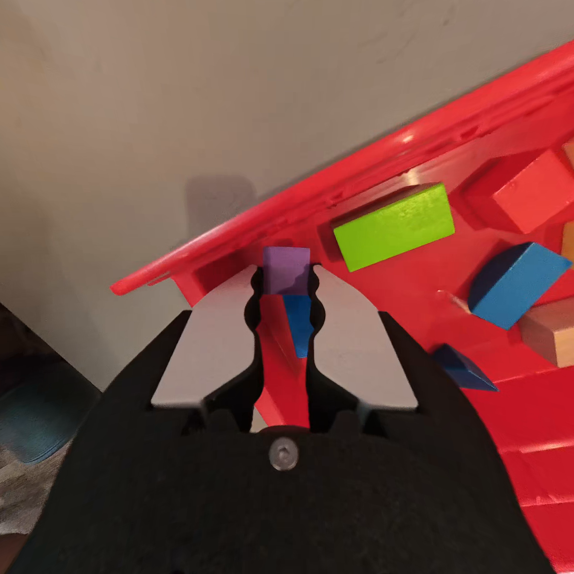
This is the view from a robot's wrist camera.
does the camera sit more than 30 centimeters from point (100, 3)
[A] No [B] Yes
[A]
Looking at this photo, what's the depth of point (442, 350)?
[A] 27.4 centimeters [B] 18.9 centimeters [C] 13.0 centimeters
[B]
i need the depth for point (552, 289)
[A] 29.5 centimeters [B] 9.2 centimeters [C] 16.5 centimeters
[C]
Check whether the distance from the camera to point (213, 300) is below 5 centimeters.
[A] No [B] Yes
[A]
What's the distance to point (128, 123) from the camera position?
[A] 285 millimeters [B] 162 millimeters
[B]
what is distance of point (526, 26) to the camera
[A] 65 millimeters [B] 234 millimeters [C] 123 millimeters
[C]
